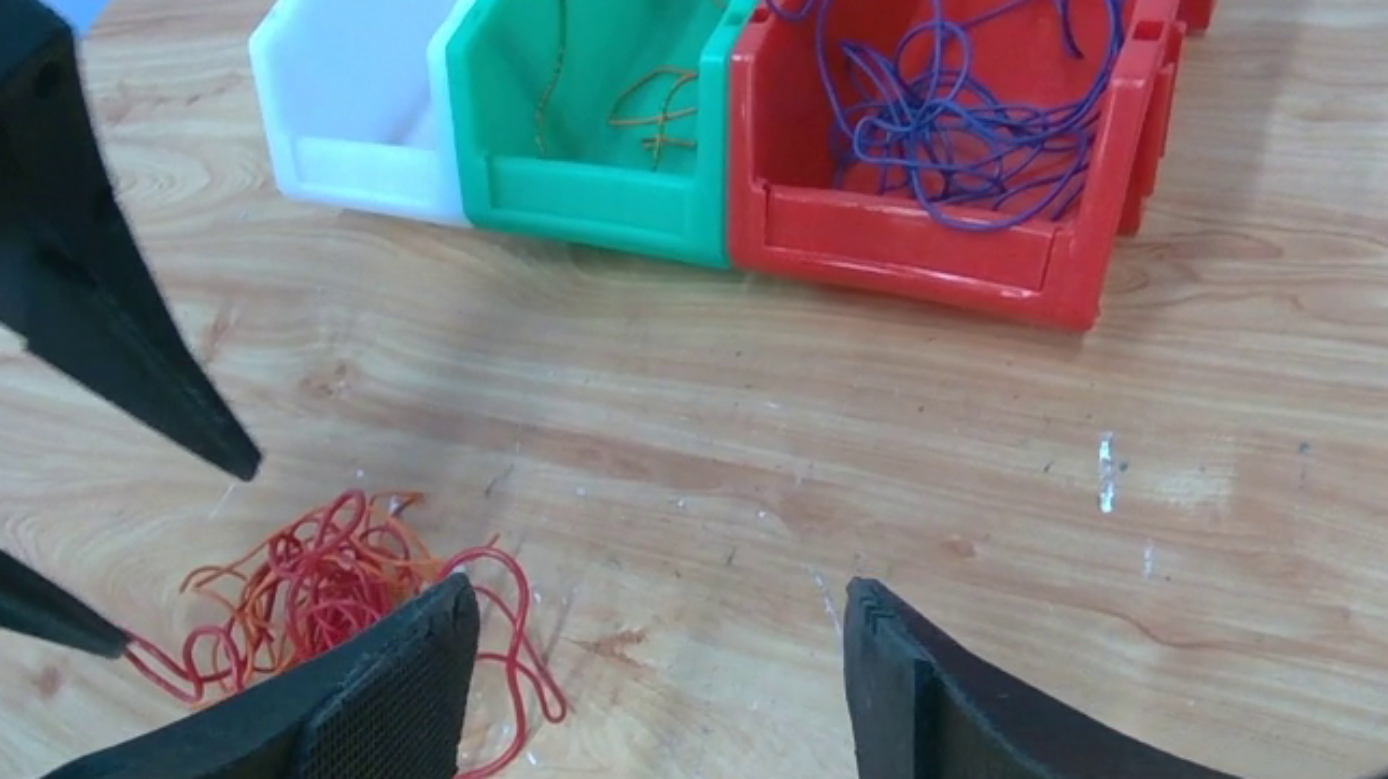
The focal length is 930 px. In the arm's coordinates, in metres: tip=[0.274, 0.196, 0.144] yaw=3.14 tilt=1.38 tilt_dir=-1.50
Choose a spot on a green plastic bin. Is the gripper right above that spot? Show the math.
Green plastic bin: pixel (564, 183)
Spot straight below the gripper: (840, 768)
Error right in the image ≈ -0.077 m
Error up in the image ≈ 0.206 m
Image right, in the arm's axes = (cos(yaw), sin(yaw)) = (cos(3.14), sin(3.14)) = (-1.000, 0.002)
Image up, in the arm's axes = (-sin(yaw), cos(yaw)) = (-0.002, -1.000)
Move = error right × image right + error up × image up = -0.077 × (-1.000, 0.002) + 0.206 × (-0.002, -1.000) = (0.077, -0.206) m
New position = tip + move = (0.274, 0.196) + (0.077, -0.206) = (0.351, -0.010) m
Distance to move = √(0.077² + (-0.206)²) = 0.220 m
Lined up (within 0.02 m)? 0.220 ≥ 0.02, so no
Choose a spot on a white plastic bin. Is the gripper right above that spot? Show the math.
White plastic bin: pixel (349, 39)
Spot straight below the gripper: (840, 768)
Error right in the image ≈ -0.195 m
Error up in the image ≈ 0.332 m
Image right, in the arm's axes = (cos(yaw), sin(yaw)) = (cos(3.14), sin(3.14)) = (-1.000, 0.002)
Image up, in the arm's axes = (-sin(yaw), cos(yaw)) = (-0.002, -1.000)
Move = error right × image right + error up × image up = -0.195 × (-1.000, 0.002) + 0.332 × (-0.002, -1.000) = (0.194, -0.332) m
New position = tip + move = (0.274, 0.196) + (0.194, -0.332) = (0.468, -0.136) m
Distance to move = √(0.194² + (-0.332)²) = 0.385 m
Lined up (within 0.02 m)? 0.385 ≥ 0.02, so no
